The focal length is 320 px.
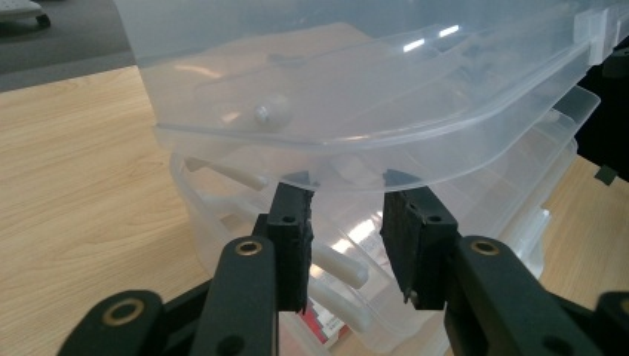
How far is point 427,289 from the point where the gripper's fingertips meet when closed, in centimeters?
4.5

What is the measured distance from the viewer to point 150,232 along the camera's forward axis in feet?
0.881

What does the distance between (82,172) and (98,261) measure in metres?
0.099

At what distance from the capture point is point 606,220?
0.386 m

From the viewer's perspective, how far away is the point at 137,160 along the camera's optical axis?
31.6 cm

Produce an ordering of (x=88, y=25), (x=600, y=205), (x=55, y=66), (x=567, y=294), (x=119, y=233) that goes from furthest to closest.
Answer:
1. (x=88, y=25)
2. (x=55, y=66)
3. (x=600, y=205)
4. (x=567, y=294)
5. (x=119, y=233)

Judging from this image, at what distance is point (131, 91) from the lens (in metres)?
0.391

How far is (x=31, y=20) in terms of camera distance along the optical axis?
1.432m

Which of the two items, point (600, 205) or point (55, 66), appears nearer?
point (600, 205)

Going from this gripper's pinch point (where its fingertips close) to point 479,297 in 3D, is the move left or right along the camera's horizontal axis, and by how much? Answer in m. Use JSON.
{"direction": "right", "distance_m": 0.019}

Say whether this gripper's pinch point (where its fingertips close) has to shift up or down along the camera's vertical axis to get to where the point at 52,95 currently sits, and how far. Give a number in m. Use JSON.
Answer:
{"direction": "up", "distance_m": 0.098}

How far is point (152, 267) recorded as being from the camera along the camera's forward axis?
0.817 ft

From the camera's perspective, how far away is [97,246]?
0.823 feet

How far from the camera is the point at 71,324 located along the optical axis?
21.4 cm

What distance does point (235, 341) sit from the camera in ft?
0.163

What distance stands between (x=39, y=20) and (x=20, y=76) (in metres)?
0.422

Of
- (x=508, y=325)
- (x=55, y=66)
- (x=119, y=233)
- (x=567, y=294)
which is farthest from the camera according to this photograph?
(x=55, y=66)

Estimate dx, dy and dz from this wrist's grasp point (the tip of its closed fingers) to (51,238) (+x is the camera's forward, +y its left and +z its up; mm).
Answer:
(136, 215, -41)

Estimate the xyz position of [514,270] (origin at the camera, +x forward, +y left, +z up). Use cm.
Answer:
(6.2, -3.9, -1.8)

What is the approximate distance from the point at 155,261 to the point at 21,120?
0.223 metres

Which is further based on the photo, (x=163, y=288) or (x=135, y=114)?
(x=135, y=114)

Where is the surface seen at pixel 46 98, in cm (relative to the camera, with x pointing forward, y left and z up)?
(35.2, 29.5, 8.7)

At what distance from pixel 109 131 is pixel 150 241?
5.84 inches

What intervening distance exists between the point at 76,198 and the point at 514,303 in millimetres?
326

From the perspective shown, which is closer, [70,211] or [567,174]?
[70,211]

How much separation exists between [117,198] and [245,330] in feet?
0.933

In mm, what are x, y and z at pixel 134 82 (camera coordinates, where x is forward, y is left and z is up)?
(405, 227, 121)
